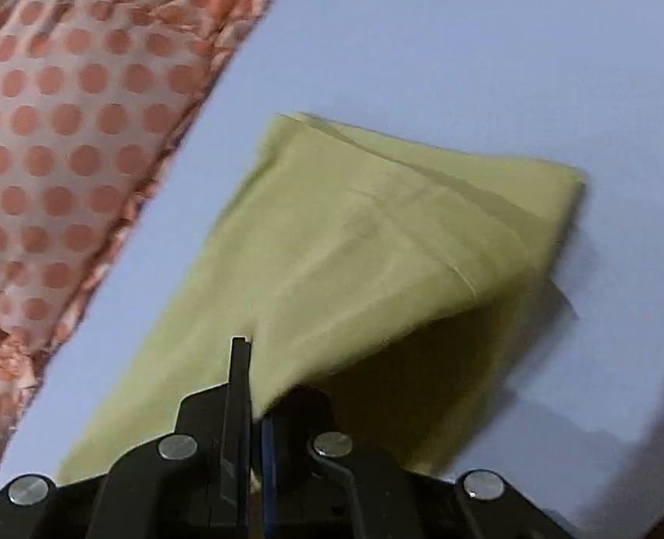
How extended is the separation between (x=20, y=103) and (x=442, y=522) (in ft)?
1.483

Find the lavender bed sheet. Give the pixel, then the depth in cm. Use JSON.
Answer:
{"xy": [567, 33], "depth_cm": 14.2}

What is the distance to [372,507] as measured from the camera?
67 mm

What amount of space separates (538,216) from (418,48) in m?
0.123

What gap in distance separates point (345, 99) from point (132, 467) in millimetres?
208

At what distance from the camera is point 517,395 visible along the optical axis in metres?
0.113

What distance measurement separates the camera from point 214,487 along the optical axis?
2.98 inches

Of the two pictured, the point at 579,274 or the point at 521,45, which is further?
the point at 521,45

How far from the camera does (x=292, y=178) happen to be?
0.211 meters

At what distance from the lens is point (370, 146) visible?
19.1cm

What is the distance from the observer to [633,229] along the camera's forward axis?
10.5 centimetres

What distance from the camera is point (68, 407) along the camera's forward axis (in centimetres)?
34.3

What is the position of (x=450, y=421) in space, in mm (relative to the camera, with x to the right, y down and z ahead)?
(32, 40, 121)

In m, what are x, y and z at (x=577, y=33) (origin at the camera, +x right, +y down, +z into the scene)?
(0.090, -0.079, 0.139)

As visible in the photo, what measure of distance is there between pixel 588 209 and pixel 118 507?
0.416ft

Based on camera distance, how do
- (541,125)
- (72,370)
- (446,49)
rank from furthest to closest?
(72,370) → (446,49) → (541,125)

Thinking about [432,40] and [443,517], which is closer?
[443,517]

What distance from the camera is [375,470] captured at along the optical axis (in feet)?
0.250
